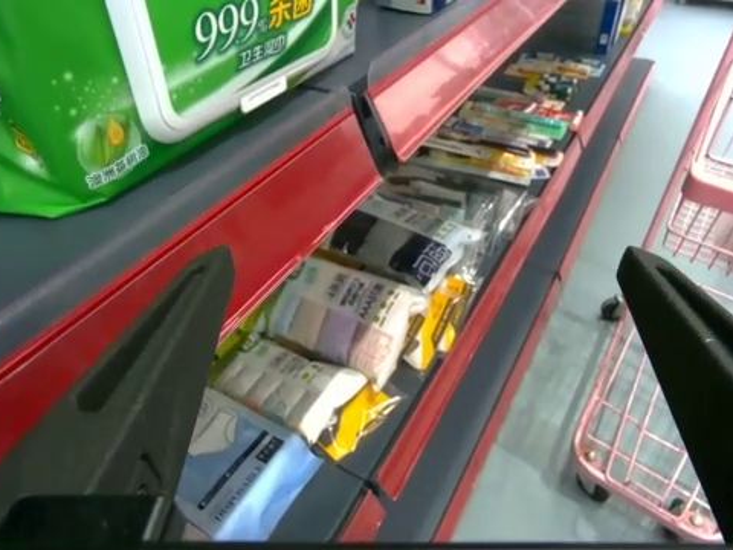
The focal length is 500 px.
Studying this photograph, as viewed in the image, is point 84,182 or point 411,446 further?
point 411,446

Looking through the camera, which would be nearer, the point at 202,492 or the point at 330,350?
the point at 202,492

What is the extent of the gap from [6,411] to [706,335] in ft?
0.54

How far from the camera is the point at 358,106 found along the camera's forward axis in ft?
0.79

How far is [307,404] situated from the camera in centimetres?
54.4

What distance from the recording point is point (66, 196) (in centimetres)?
17.6

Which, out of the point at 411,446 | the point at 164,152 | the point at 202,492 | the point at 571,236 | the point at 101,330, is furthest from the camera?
the point at 571,236

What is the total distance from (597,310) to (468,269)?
0.81 meters

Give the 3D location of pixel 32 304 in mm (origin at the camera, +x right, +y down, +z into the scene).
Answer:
(-95, 9, 147)

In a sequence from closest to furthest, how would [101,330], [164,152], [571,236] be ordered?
[101,330], [164,152], [571,236]

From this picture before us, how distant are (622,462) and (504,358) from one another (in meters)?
0.31

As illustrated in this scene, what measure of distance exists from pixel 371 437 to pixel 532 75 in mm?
1005

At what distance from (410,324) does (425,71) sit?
36.8 cm

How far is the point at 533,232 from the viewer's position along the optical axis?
82.8 centimetres

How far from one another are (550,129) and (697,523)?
787 millimetres

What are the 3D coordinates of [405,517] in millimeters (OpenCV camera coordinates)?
(65, 407, 837)

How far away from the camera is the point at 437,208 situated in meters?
0.77

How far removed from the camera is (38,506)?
0.212ft

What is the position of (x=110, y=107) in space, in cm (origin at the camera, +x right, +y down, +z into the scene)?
(-8.1, -5.3, 16.5)

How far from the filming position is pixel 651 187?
172.3 centimetres

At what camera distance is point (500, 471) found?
1.00m

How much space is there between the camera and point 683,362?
96 millimetres
